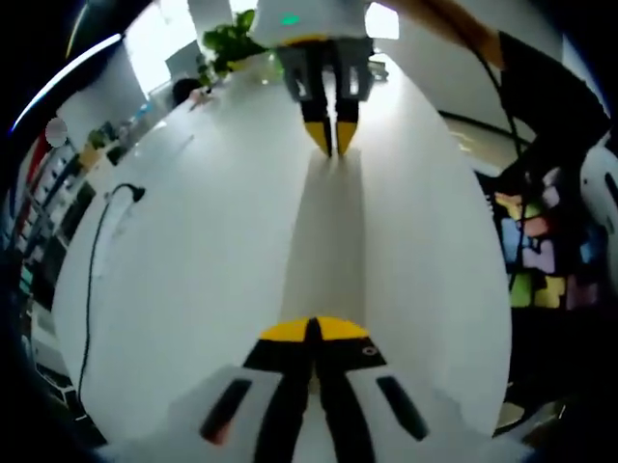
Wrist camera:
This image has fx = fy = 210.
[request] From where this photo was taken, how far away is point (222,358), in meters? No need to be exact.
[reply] 0.13 meters.
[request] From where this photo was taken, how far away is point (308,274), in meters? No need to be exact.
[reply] 0.16 meters.
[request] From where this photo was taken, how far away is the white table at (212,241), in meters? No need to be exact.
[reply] 0.20 meters.
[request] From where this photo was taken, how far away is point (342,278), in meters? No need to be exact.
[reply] 0.15 meters.
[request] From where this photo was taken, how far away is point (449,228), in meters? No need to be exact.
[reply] 0.17 meters.
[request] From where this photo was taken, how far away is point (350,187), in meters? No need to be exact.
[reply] 0.22 meters.
